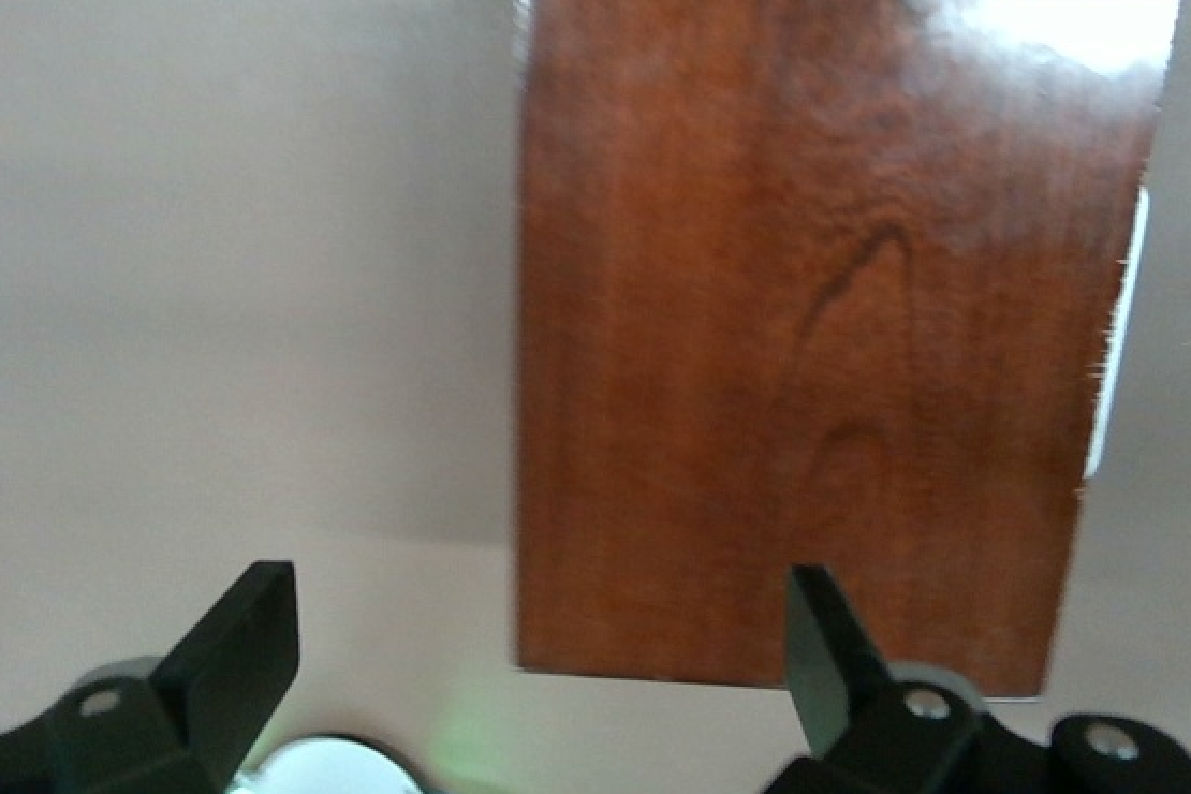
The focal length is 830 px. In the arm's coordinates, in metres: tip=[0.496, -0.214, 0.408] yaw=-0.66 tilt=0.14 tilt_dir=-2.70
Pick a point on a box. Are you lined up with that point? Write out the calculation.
Box: at (822, 305)
Going straight down, the gripper lands at: (598, 336)
Error right in the picture ≈ 0.096 m
Error up in the picture ≈ 0.014 m
Picture right, in the arm's axes = (cos(yaw), sin(yaw)) = (cos(-0.66), sin(-0.66)) = (0.790, -0.613)
Picture up, in the arm's axes = (-sin(yaw), cos(yaw)) = (0.613, 0.790)
Move = error right · picture right + error up · picture up = 0.096 · (0.790, -0.613) + 0.014 · (0.613, 0.790) = (0.084, -0.048) m
Goal = tip + move = (0.496, -0.214) + (0.084, -0.048) = (0.580, -0.262) m
Distance to move = √(0.084² + (-0.048)²) = 0.097 m
Lined up (within 0.02 m)? 0.097 ≥ 0.02, so no
